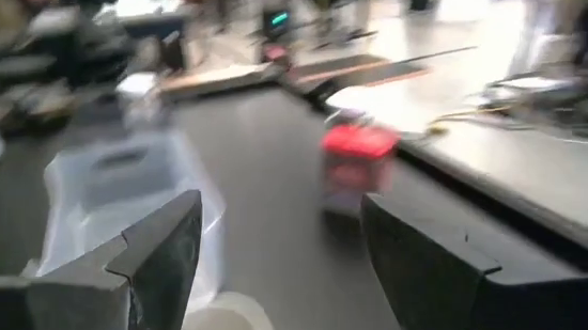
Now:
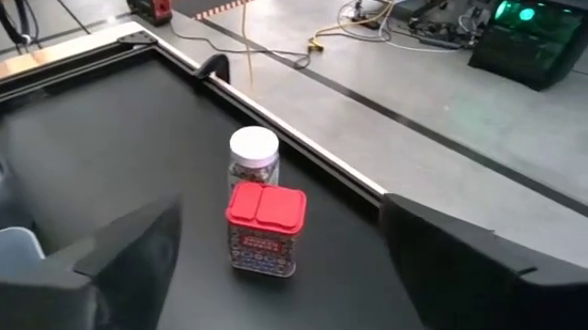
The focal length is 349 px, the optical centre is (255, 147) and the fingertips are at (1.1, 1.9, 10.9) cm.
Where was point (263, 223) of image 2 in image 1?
[353, 147]
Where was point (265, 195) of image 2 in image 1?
[356, 135]
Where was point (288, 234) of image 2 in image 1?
[371, 157]
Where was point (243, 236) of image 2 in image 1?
[335, 168]
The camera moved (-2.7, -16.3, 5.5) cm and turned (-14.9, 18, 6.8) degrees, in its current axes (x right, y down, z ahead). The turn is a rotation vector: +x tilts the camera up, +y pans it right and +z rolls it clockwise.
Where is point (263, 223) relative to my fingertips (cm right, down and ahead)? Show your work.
Match in image 1: (353, 147)
Lens distortion: small
With the camera's turn undone = (353, 147) rotated by (14.9, -18, -6.8) degrees = (236, 50)
Shift in y = 50 − 223 = -173 px
Pixels from centre = 50 − 147 = -97 px
Depth = (focal length × move down − pixels from centre × move ahead) ÷ shift = (349 × (-16.3) − (-97) × 5.5) ÷ (-173) = (-5688.7 − (-533.5)) ÷ (-173) = -5155.2 ÷ (-173) = 29.8 cm
Right of the camera = (x − centre x) × depth ÷ focal length = (263 − 255) × 29.8 ÷ 349 = 0.7 cm
Down from the camera = (y − centre y) × depth ÷ focal length = (223 − 147) × 29.8 ÷ 349 = 6.5 cm
Offset = (right, down, depth) − fingertips = (0.7, 6.5, 29.8) − (1.1, 1.9, 10.9) = (-0.4, 4.6, 18.9) cm
Between the fingers? no
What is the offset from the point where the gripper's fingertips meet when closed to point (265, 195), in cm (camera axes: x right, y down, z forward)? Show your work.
Match in image 1: (356, 135)
Lens distortion: small
With the camera's turn undone = (356, 135) rotated by (14.9, -18, -6.8) degrees = (238, 37)
Shift in y = 37 − 195 = -158 px
Pixels from centre = 37 − 147 = -110 px
Depth = (focal length × move down − pixels from centre × move ahead) ÷ shift = (349 × (-16.3) − (-110) × 5.5) ÷ (-158) = (-5688.7 − (-605)) ÷ (-158) = -5083.7 ÷ (-158) = 32.2 cm
Right of the camera = (x − centre x) × depth ÷ focal length = (265 − 255) × 32.2 ÷ 349 = 0.9 cm
Down from the camera = (y − centre y) × depth ÷ focal length = (195 − 147) × 32.2 ÷ 349 = 4.4 cm
Offset = (right, down, depth) − fingertips = (0.9, 4.4, 32.2) − (1.1, 1.9, 10.9) = (-0.2, 2.5, 21.3) cm
Between the fingers? no
